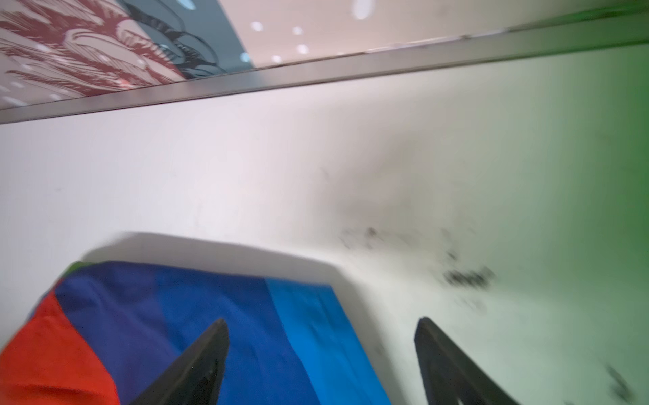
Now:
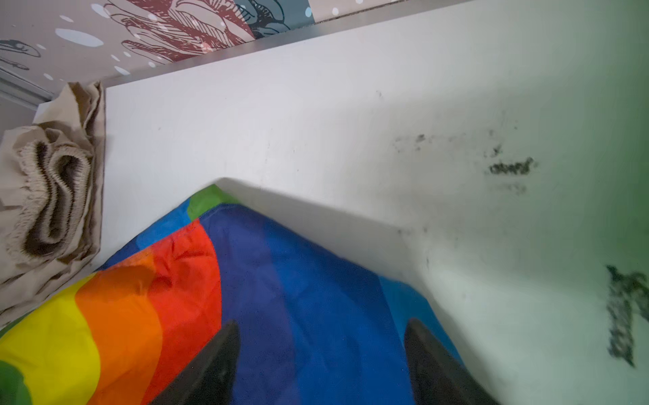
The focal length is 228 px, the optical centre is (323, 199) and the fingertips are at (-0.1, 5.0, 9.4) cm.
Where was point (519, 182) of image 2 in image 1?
[478, 297]
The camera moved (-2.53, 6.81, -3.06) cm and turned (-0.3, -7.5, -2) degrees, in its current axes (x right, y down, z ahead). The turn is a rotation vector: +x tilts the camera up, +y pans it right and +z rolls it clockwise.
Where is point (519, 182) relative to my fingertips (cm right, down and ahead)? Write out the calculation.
Same point in image 1: (478, 297)
Lens distortion: small
Without the rotation = (478, 297) rotated by (0.3, 7.5, 2) degrees = (522, 312)
Shift in y = 312 - 182 = 130 px
Pixels from centre = 312 - 199 = 113 px
Depth = (focal length × move down - pixels from centre × move ahead) / shift = (228 × 6.81 - 113 × (-3.06)) / 130 = (1552.68 - (-345.78)) / 130 = 1898.46 / 130 = 14.6 cm
Right of the camera = (x - centre x) × depth / focal length = (519 - 323) × 14.6 / 228 = 12.6 cm
Down from the camera = (y - centre y) × depth / focal length = (182 - 199) × 14.6 / 228 = -1.1 cm
Offset = (right, down, depth) - fingertips = (12.6, -1.1, 14.6) - (-0.1, 5.0, 9.4) = (12.7, -6.1, 5.2) cm
Between the fingers? no
